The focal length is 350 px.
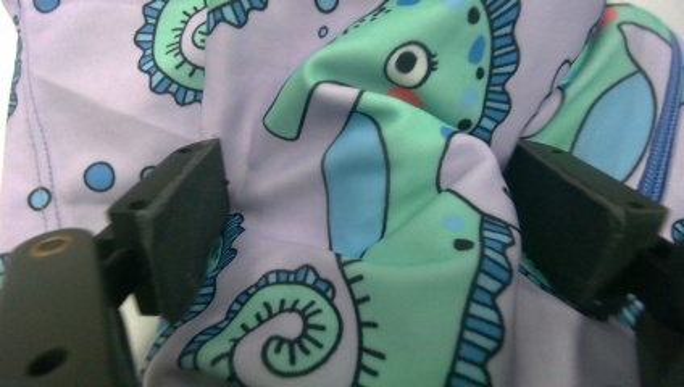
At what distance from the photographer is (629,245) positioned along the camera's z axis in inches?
2.70

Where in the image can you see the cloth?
(379, 162)

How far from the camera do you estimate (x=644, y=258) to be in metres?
0.07
